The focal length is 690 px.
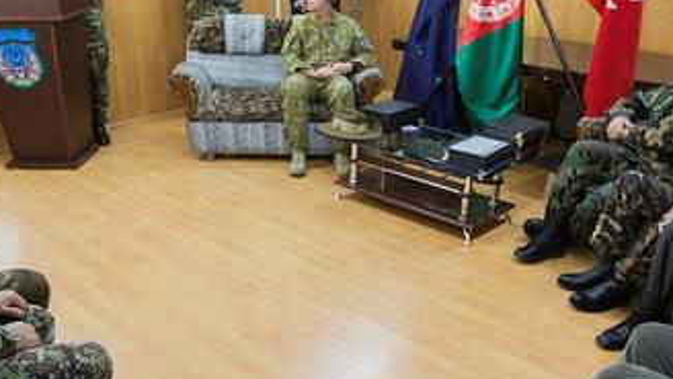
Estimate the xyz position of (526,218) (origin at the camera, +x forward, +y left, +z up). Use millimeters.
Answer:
(3738, -1023, -160)

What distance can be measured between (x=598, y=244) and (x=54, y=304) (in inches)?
89.8

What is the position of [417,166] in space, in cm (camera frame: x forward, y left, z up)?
(374, -43, 11)

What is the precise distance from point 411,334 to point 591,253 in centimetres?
123

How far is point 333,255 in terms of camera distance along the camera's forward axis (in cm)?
329

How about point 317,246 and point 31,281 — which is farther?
point 317,246

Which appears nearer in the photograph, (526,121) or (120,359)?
(120,359)

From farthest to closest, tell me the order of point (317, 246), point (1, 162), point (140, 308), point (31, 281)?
1. point (1, 162)
2. point (317, 246)
3. point (140, 308)
4. point (31, 281)

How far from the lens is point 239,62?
479 cm

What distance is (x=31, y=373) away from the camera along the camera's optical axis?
1589mm

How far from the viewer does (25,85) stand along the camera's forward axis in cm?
409

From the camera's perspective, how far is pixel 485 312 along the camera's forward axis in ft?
9.27

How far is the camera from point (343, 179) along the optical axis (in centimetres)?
393

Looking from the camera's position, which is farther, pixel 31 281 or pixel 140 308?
pixel 140 308

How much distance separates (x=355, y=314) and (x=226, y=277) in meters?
0.64

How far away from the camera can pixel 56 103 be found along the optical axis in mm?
4164

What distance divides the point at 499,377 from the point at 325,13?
2801 mm

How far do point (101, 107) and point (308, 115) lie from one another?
1473 mm

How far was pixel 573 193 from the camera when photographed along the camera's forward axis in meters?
3.20

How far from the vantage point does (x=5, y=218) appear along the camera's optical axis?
11.7 ft

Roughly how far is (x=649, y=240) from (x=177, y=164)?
284 centimetres

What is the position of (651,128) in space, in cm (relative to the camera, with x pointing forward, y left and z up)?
(310, -139, 27)

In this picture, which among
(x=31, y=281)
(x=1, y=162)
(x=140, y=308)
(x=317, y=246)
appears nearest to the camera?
(x=31, y=281)
